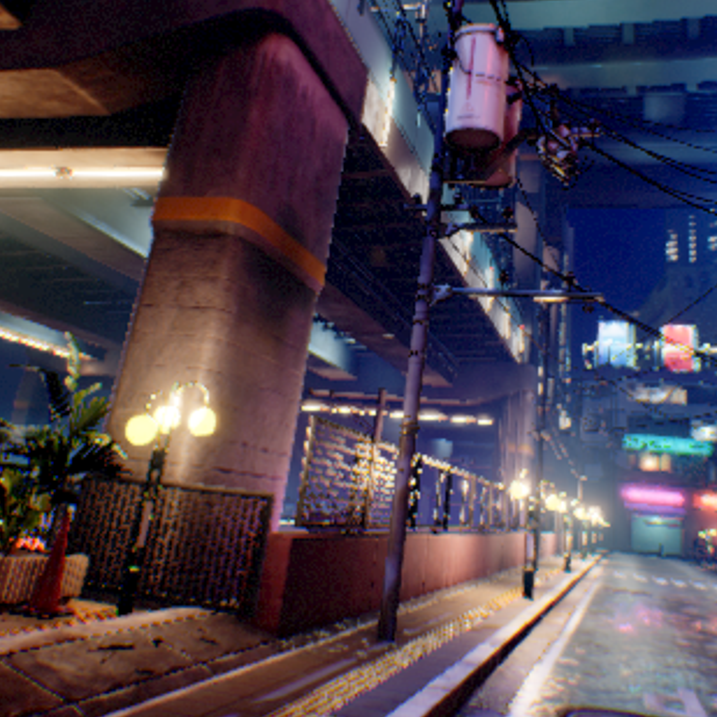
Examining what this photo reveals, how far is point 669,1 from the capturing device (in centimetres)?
2879

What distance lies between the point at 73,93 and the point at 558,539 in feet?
114

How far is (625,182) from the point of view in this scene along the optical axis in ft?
167

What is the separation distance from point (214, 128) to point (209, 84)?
795 mm

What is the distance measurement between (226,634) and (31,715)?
2875mm

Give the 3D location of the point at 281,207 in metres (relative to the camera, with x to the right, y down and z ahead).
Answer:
(-1.12, -2.31, 11.05)

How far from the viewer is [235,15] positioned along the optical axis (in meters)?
10.2

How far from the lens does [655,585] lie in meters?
26.6

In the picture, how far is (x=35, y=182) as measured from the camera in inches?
564

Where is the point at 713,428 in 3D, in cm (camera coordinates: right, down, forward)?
(3217, 597, 6658)

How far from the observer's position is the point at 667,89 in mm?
38257

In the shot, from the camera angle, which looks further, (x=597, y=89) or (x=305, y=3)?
(x=597, y=89)

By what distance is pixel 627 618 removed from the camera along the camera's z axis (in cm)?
1594

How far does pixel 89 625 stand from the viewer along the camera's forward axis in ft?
22.9

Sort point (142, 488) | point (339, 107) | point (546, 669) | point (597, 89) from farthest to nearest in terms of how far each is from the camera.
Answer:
point (597, 89) → point (339, 107) → point (546, 669) → point (142, 488)

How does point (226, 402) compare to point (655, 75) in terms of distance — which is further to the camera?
point (655, 75)

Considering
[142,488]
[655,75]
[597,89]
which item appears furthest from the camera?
[597,89]

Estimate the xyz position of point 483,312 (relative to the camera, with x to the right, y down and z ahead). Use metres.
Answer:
(5.34, -2.10, 31.05)

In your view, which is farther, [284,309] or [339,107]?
[339,107]

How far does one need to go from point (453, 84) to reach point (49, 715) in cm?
791

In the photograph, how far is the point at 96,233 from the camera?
72.6 ft

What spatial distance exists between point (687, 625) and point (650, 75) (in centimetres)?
2816

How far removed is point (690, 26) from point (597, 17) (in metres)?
5.23
